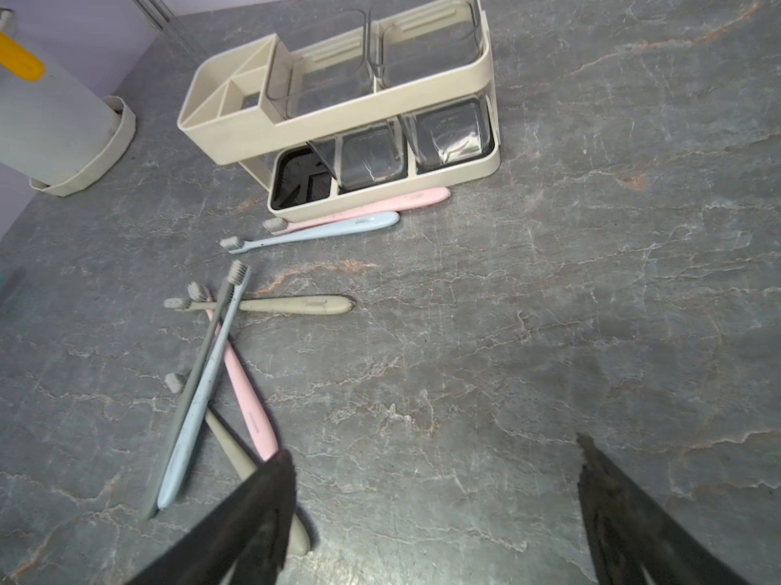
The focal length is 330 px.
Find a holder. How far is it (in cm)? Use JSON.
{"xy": [349, 121], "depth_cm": 23.8}
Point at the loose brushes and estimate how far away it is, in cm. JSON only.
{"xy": [211, 368], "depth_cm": 27.5}
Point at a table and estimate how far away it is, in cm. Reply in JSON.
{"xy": [674, 252], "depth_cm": 23.3}
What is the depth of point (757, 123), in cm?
25.5
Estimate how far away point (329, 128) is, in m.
0.241
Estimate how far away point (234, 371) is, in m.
0.276
